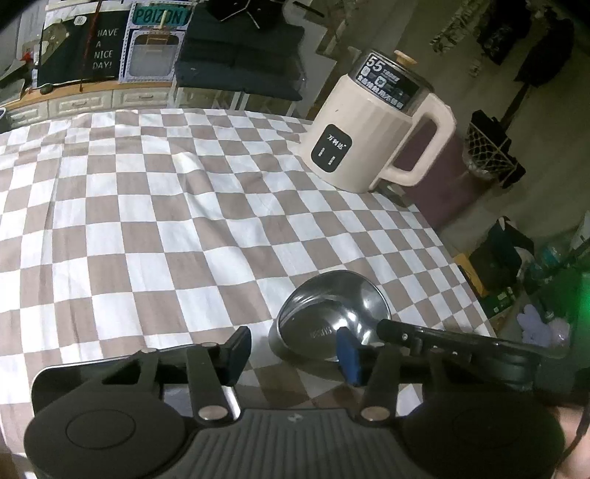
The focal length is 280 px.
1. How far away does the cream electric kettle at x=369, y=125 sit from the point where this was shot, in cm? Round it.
Approx. 33 centimetres
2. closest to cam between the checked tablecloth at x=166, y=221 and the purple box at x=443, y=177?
The checked tablecloth
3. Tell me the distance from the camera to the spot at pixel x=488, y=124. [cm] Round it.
Approx. 114 centimetres
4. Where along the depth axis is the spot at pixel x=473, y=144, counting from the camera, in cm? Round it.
Approx. 124 centimetres
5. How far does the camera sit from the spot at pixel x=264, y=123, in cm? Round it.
Approx. 44 centimetres
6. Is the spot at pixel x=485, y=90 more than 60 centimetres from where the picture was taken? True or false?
True
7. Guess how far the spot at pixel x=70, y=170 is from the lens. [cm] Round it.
Approx. 23 centimetres
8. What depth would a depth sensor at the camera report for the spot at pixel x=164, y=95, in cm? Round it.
Approx. 146 centimetres
